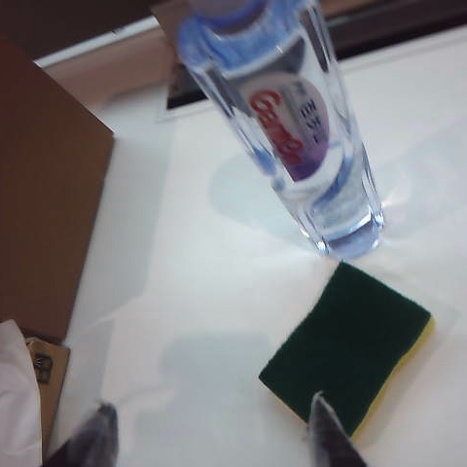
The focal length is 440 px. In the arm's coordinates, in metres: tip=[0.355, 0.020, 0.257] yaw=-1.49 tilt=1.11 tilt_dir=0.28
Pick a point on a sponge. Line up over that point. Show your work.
Sponge: at (363, 328)
Where the gripper would land: (381, 461)
Gap right in the image ≈ 0.003 m
Gap up in the image ≈ 0.075 m
Image right, in the arm's axes = (cos(yaw), sin(yaw)) = (cos(-1.49), sin(-1.49)) = (0.081, -0.997)
Image up, in the arm's axes = (-sin(yaw), cos(yaw)) = (0.997, 0.081)
Move = gap right × image right + gap up × image up = 0.003 × (0.081, -0.997) + 0.075 × (0.997, 0.081) = (0.075, 0.003) m
Goal = tip + move = (0.355, 0.020) + (0.075, 0.003) = (0.430, 0.023) m
Length of the move = √(0.075² + 0.003²) = 0.075 m
Lined up before the move (within 0.02 m)? 0.075 ≥ 0.02, so no
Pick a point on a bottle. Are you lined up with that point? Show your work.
Bottle: at (259, 55)
Where the gripper would land: (381, 461)
Gap right in the image ≈ 0.002 m
Gap up in the image ≈ 0.127 m
Image right, in the arm's axes = (cos(yaw), sin(yaw)) = (cos(-1.49), sin(-1.49)) = (0.081, -0.997)
Image up, in the arm's axes = (-sin(yaw), cos(yaw)) = (0.997, 0.081)
Move = gap right × image right + gap up × image up = 0.002 × (0.081, -0.997) + 0.127 × (0.997, 0.081) = (0.127, 0.008) m
Goal = tip + move = (0.355, 0.020) + (0.127, 0.008) = (0.482, 0.028) m
Length of the move = √(0.127² + 0.008²) = 0.127 m
Lined up (within 0.02 m)? 0.127 ≥ 0.02, so no
